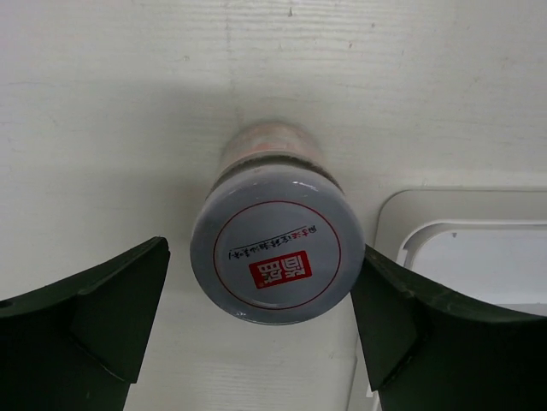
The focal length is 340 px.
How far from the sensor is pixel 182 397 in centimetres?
28.3

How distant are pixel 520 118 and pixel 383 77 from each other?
86 mm

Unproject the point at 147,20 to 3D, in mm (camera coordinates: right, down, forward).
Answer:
(-61, -95, 169)

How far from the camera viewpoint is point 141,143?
19.4 cm

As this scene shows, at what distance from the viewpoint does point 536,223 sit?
174 millimetres

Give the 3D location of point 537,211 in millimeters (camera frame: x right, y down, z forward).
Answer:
(156, 1, 191)

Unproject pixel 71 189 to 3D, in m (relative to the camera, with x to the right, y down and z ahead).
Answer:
(-0.120, -0.012, 0.205)

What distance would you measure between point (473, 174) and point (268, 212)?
16.2cm

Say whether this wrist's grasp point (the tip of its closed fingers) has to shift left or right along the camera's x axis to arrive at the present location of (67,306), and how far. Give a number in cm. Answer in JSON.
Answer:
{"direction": "left", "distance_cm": 4.1}

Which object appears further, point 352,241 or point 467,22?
point 467,22

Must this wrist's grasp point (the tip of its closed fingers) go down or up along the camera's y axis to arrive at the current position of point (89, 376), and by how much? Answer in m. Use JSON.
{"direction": "down", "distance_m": 0.027}

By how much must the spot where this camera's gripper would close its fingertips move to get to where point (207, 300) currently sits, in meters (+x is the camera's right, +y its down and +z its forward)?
(-0.038, 0.049, 0.092)

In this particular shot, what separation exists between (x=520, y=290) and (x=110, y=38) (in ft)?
0.998

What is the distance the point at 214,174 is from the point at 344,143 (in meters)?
0.080

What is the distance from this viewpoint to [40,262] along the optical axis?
0.226 metres

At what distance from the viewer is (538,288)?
23.4 centimetres

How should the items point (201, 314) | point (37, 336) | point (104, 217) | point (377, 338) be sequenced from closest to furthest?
point (37, 336), point (377, 338), point (104, 217), point (201, 314)

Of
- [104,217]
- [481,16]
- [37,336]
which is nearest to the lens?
[37,336]

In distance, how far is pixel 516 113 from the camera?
0.627 feet

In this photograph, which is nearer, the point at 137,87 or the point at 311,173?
the point at 311,173

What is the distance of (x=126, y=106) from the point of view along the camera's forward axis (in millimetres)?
185

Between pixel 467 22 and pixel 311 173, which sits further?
pixel 467 22

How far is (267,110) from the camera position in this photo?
18.8cm

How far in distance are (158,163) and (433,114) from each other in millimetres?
162

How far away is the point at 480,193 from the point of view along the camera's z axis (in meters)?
0.209

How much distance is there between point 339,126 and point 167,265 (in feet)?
0.396

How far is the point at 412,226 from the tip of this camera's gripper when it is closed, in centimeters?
8.6
